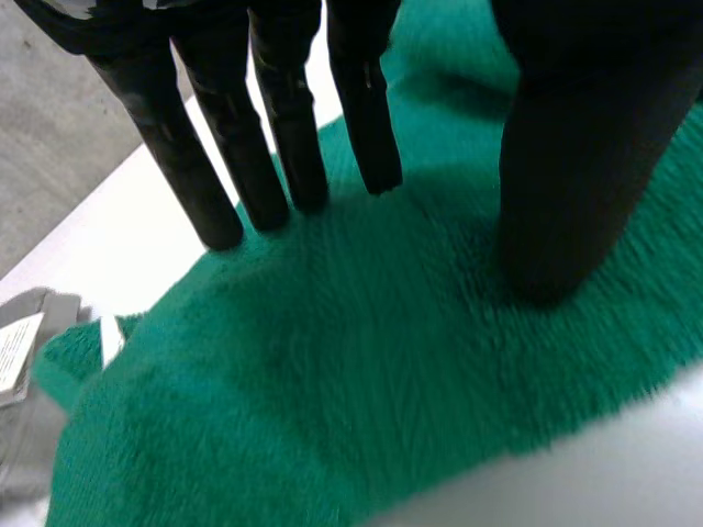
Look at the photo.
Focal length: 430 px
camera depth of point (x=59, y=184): 51.8 cm
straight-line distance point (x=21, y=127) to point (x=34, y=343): 39.9 cm
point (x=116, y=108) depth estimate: 55.4 cm
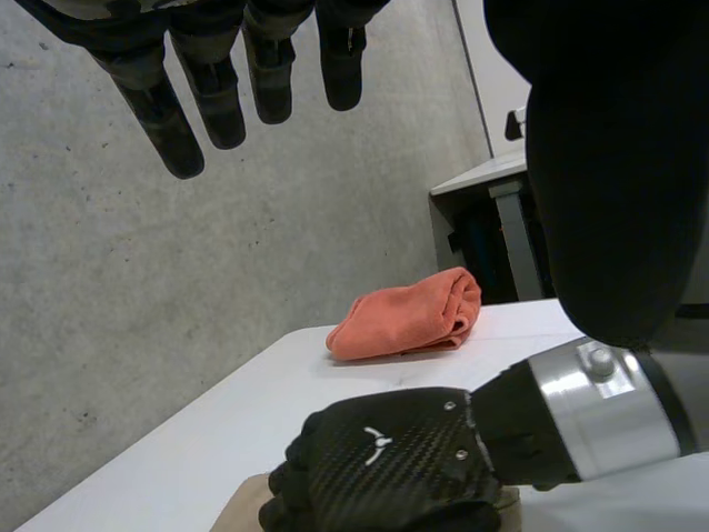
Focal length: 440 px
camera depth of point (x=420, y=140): 176.3 cm
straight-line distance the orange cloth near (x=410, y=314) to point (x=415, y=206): 104.7 cm
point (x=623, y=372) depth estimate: 19.4 cm
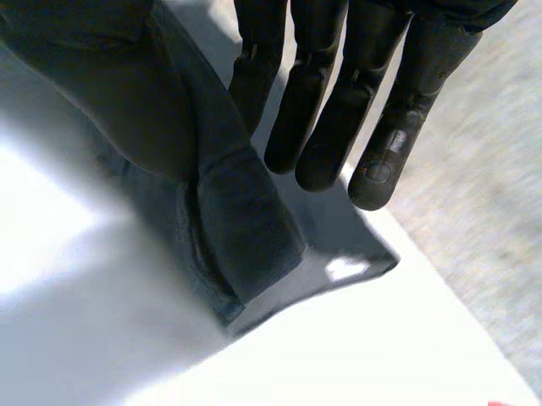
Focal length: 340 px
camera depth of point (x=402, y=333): 33.4 cm
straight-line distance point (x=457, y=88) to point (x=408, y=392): 46.3 cm
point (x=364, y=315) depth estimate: 30.4 cm
